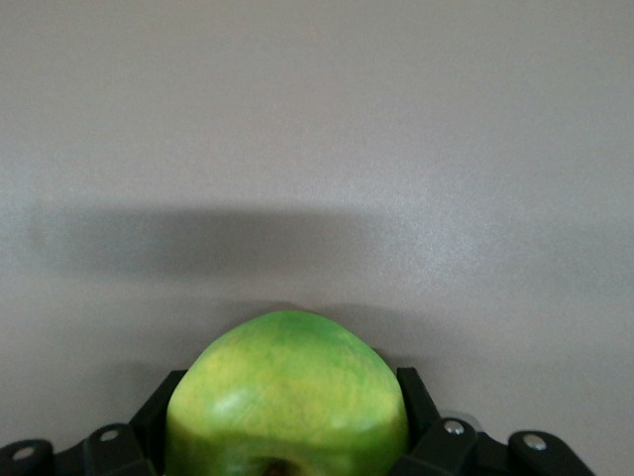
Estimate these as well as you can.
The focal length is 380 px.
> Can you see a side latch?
nope
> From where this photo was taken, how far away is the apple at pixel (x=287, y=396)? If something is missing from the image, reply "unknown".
It's 10.8 centimetres away.
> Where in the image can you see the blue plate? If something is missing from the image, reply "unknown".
unknown
